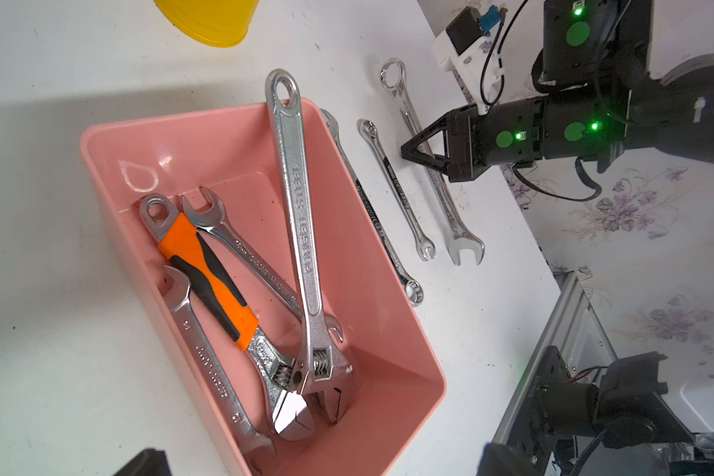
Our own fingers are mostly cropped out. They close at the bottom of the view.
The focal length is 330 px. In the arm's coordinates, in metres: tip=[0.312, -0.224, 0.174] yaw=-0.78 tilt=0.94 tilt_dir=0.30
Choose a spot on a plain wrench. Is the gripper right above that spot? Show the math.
Plain wrench: pixel (209, 361)
Spot straight below the gripper: (196, 423)
Gap right in the picture ≈ 0.002 m
Gap up in the picture ≈ 0.038 m
Picture right, in the arm's axes = (cos(yaw), sin(yaw)) = (cos(-0.78), sin(-0.78)) = (0.711, -0.703)
Picture up, in the arm's axes = (-sin(yaw), cos(yaw)) = (0.703, 0.711)
Move = gap right · picture right + gap up · picture up = 0.002 · (0.711, -0.703) + 0.038 · (0.703, 0.711) = (0.028, 0.026) m
Target = tip + move = (0.312, -0.224) + (0.028, 0.026) = (0.340, -0.198) m
Distance to move = √(0.028² + 0.026²) = 0.038 m
Lined up (within 0.02 m)? 0.038 ≥ 0.02, so no
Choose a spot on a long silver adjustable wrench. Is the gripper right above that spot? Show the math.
Long silver adjustable wrench: pixel (300, 229)
Spot straight below the gripper: (196, 423)
Gap right in the picture ≈ 0.046 m
Gap up in the picture ≈ 0.126 m
Picture right, in the arm's axes = (cos(yaw), sin(yaw)) = (cos(-0.78), sin(-0.78)) = (0.711, -0.703)
Picture up, in the arm's axes = (-sin(yaw), cos(yaw)) = (0.703, 0.711)
Move = gap right · picture right + gap up · picture up = 0.046 · (0.711, -0.703) + 0.126 · (0.703, 0.711) = (0.121, 0.057) m
Target = tip + move = (0.312, -0.224) + (0.121, 0.057) = (0.433, -0.167) m
Distance to move = √(0.121² + 0.057²) = 0.134 m
Lined up (within 0.02 m)? 0.134 ≥ 0.02, so no
